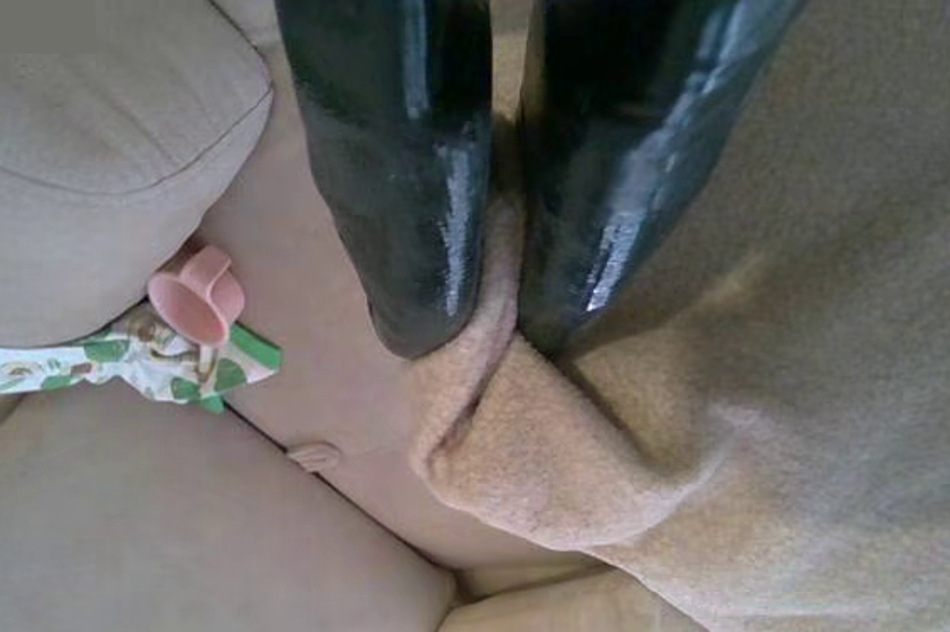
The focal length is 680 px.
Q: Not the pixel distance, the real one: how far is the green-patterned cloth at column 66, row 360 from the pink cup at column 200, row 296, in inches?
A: 5.9 inches.
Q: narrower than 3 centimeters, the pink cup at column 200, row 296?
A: No.
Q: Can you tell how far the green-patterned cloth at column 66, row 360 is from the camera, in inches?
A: 22.1 inches.
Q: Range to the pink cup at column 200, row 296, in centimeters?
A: 50.2 centimeters.
